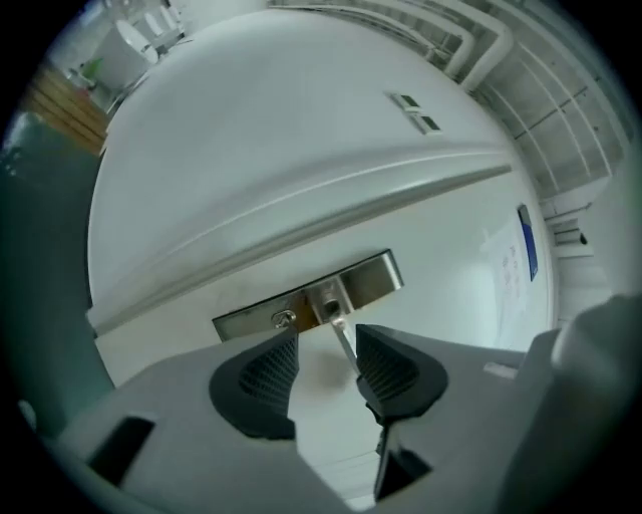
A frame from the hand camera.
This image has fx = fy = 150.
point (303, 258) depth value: 9.2 inches
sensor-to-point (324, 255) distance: 9.3 inches
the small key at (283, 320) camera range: 8.6 inches
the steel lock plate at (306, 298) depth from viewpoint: 8.8 inches
